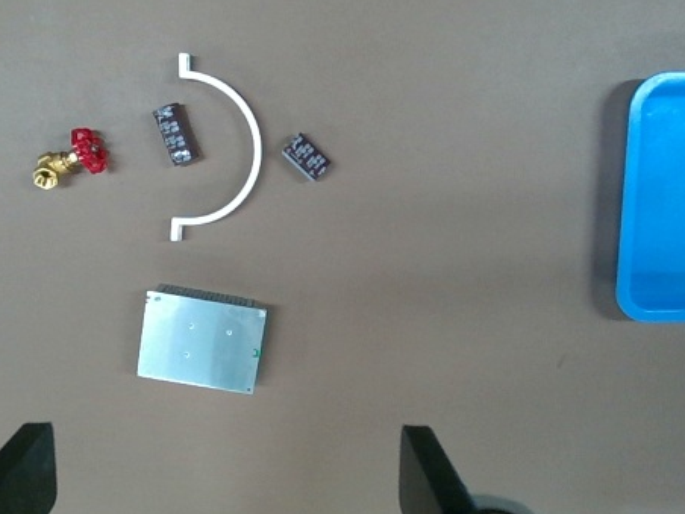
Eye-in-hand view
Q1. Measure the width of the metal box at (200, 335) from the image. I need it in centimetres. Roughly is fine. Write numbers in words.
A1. Thirteen centimetres

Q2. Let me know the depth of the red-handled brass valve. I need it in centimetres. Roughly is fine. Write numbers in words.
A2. Sixty centimetres

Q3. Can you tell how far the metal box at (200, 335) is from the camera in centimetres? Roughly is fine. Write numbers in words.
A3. Sixty-four centimetres

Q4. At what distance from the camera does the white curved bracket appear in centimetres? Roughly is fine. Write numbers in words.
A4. Sixty-one centimetres

